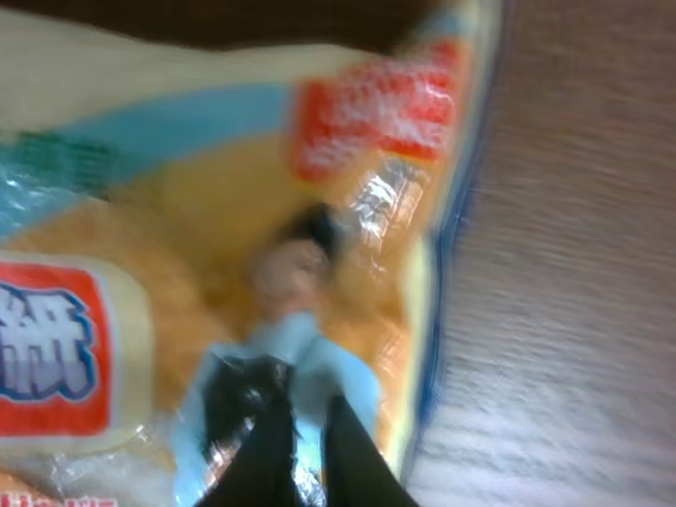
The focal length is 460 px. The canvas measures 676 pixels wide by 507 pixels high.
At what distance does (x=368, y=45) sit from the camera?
98 mm

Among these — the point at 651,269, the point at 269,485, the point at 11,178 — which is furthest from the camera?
the point at 651,269

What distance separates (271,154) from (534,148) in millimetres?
61

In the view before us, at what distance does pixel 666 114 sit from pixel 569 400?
7.4 cm

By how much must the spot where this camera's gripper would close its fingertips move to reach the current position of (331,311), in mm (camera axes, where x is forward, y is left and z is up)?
(3, -5, 22)

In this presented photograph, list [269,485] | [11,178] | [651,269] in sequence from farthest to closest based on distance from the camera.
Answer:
1. [651,269]
2. [11,178]
3. [269,485]

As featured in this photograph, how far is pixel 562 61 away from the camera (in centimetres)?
10.3

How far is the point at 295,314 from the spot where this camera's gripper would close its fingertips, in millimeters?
22

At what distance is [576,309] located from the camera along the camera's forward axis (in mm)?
120

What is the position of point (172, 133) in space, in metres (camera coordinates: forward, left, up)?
(0.095, 0.035, 0.026)

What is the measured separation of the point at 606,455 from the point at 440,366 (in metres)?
0.057

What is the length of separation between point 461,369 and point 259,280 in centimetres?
6.0

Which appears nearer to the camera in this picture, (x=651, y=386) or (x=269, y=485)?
(x=269, y=485)

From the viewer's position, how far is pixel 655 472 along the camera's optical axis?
13.5 cm

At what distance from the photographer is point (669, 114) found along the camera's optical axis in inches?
4.27

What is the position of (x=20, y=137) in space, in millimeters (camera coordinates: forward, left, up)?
(90, 66, 24)

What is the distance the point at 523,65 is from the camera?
103 mm

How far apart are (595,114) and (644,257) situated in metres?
0.038

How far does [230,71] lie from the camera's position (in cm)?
9.4

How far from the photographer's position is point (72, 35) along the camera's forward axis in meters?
0.092

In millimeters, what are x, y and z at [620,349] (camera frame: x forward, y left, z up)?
(124, -73, -25)

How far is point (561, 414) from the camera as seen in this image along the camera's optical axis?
127 millimetres

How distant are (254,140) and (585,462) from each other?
0.125 metres

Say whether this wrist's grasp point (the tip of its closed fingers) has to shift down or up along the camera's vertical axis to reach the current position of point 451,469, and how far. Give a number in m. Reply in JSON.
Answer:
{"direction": "down", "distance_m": 0.026}

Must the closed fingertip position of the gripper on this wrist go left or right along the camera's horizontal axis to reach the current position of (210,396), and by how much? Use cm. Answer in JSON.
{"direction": "left", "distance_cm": 2.0}

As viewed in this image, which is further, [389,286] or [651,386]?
[651,386]
